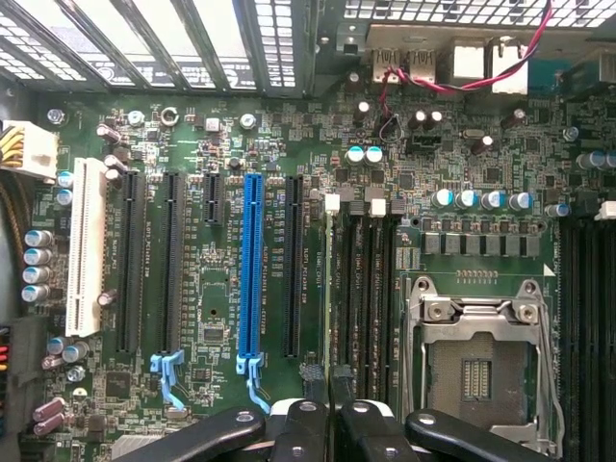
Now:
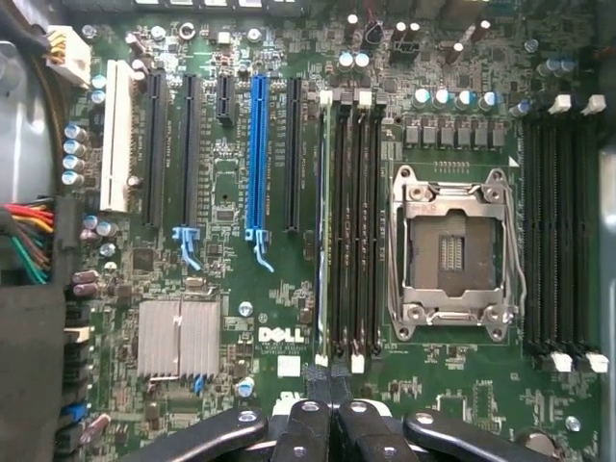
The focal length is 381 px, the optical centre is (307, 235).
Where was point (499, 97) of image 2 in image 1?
[533, 196]
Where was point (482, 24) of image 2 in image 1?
[515, 113]
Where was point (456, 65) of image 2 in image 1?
[483, 157]
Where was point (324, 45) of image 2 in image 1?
[330, 133]
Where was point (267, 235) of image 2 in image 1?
[262, 359]
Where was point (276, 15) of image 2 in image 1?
[274, 97]
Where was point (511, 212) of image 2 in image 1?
[546, 331]
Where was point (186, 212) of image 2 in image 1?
[167, 335]
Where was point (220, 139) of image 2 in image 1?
[208, 243]
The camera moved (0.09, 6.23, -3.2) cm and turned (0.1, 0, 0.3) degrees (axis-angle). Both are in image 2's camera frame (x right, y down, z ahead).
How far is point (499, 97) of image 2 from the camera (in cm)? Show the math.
In image 1: (533, 196)
Lens distortion: small
With the camera's turn undone = (533, 196) rotated by (-0.1, 0, -0.3) degrees = (533, 195)
Shift in y = 195 − 97 = 98 px
Pixels from centre = 195 − 235 = -40 px
Depth = (focal length × move down − pixels from centre × move ahead) ÷ shift = (381 × 6.23 − (-40) × (-3.2)) ÷ 98 = (2373.63 − 128) ÷ 98 = 2245.63 ÷ 98 = 22.9 cm
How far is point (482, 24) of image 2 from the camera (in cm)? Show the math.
In image 1: (515, 113)
Lens distortion: small
With the camera's turn undone = (515, 113) rotated by (-0.1, 0, -0.3) degrees = (514, 113)
Shift in y = 113 − 24 = 89 px
Pixels from centre = 113 − 235 = -122 px
Depth = (focal length × move down − pixels from centre × move ahead) ÷ shift = (381 × 6.23 − (-122) × (-3.2)) ÷ 89 = (2373.63 − 390.4) ÷ 89 = 1983.23 ÷ 89 = 22.3 cm
